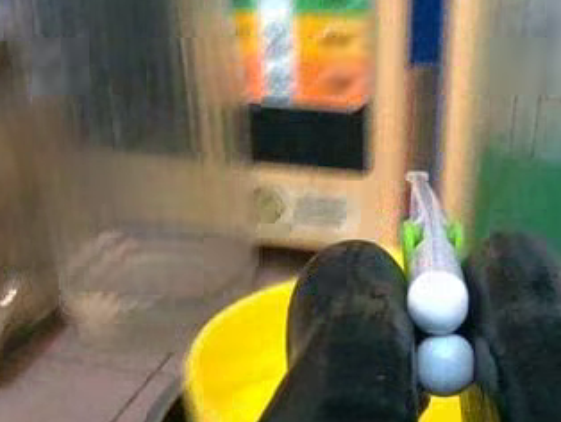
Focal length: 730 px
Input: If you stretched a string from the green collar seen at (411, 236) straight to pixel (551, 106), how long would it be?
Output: That's roughly 205mm.
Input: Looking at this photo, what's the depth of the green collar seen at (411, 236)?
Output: 113mm from the camera.
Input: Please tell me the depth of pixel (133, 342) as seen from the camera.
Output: I'd say 325mm.
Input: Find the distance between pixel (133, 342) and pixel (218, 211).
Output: Looks like 70mm.
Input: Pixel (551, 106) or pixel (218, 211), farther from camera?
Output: Pixel (218, 211) lies farther out.
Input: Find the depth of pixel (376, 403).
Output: 66mm, roughly.
